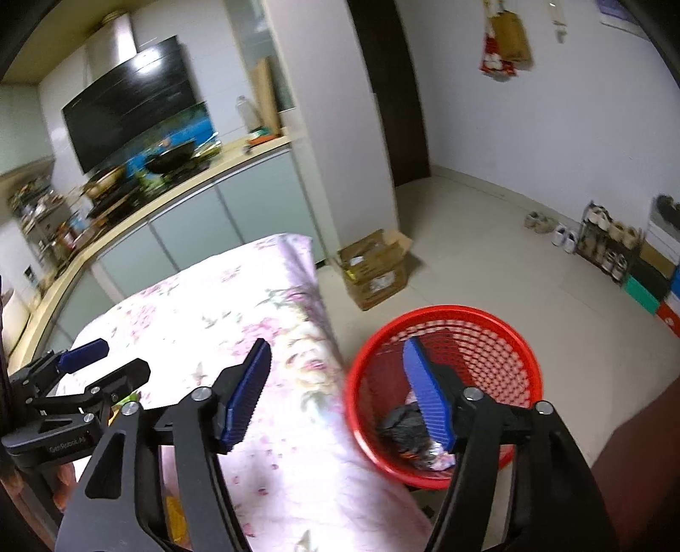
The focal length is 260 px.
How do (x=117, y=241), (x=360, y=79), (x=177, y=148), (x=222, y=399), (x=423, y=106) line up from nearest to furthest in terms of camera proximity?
(x=222, y=399) → (x=360, y=79) → (x=117, y=241) → (x=177, y=148) → (x=423, y=106)

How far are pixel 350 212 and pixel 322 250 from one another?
41.8 centimetres

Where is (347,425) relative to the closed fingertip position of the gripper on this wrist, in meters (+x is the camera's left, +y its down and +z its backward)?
(-0.008, 0.098, -0.085)

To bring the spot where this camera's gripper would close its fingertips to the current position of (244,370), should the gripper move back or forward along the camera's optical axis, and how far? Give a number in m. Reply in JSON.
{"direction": "back", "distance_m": 0.042}

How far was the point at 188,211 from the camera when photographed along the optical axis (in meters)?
1.027

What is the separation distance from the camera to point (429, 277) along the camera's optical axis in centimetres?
126.7

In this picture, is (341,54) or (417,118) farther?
(417,118)

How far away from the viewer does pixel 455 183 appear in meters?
2.010

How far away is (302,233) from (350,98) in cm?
74.2

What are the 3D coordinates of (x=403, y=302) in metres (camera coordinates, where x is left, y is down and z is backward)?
(-0.306, 0.111, -1.196)

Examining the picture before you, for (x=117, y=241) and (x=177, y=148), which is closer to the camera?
(x=117, y=241)

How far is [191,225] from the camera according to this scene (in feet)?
3.489

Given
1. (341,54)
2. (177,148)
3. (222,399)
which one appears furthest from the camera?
(177,148)

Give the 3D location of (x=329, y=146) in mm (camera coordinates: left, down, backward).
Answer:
(32, -504, -908)

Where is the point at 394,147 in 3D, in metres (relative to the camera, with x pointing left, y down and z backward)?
(-0.480, -1.118, -1.985)

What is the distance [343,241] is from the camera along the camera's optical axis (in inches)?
46.18

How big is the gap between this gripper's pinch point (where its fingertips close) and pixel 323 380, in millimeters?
138

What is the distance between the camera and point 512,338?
0.236 meters

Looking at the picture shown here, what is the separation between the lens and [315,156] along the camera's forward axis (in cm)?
90.9

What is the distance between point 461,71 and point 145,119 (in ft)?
6.950

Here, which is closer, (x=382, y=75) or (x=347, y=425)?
(x=347, y=425)

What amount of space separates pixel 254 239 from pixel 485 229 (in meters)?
1.365

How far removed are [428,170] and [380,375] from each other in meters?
2.397

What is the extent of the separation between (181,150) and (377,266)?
112.0 cm

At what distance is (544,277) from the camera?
103.8cm

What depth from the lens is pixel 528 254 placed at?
46.62 inches

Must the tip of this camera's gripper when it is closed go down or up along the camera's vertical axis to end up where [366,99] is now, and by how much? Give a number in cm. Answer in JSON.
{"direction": "up", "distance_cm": 74.3}
